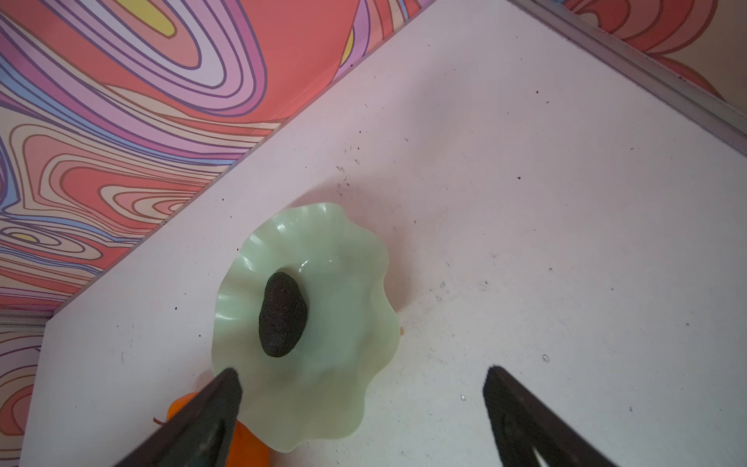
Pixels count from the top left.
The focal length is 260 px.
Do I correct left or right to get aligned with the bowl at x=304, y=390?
Left
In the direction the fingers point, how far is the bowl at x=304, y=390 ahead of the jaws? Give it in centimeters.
Approximately 11.9 centimeters
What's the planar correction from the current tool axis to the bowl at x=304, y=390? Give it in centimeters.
Left: 5.6 centimeters, then down: 18.0 centimeters
